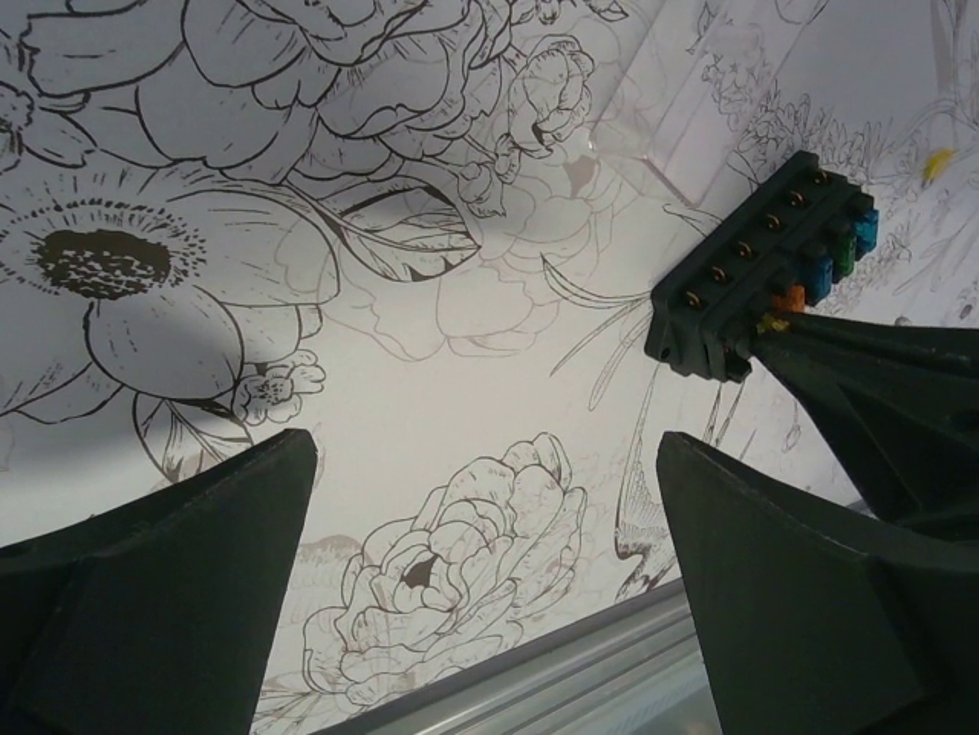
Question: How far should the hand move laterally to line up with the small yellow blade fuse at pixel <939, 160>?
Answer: right 0.259 m

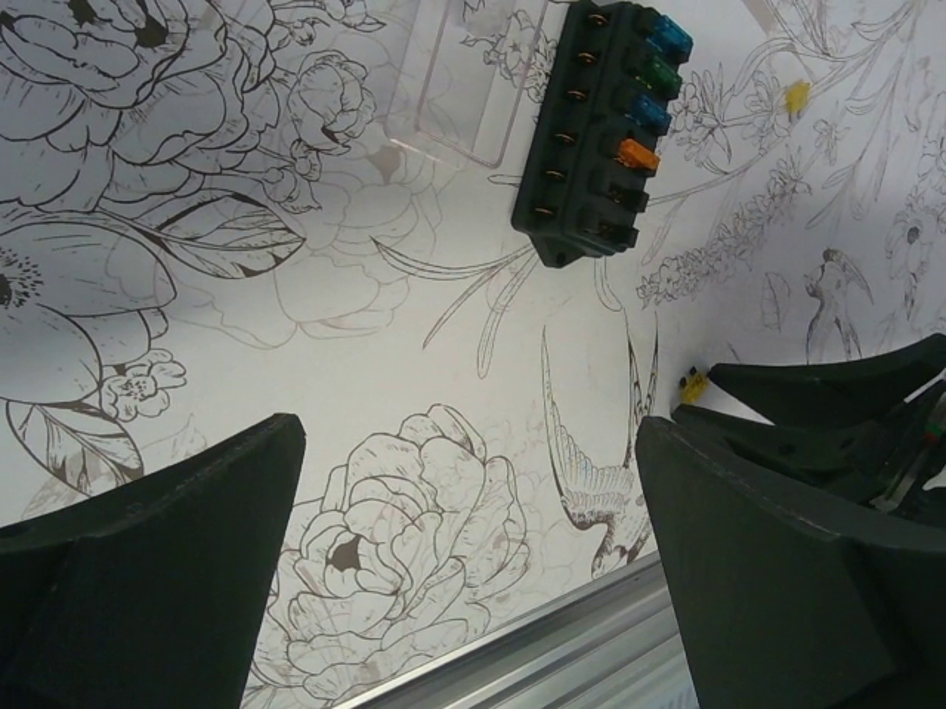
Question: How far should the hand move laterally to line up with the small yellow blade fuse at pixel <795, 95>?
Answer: right 0.196 m

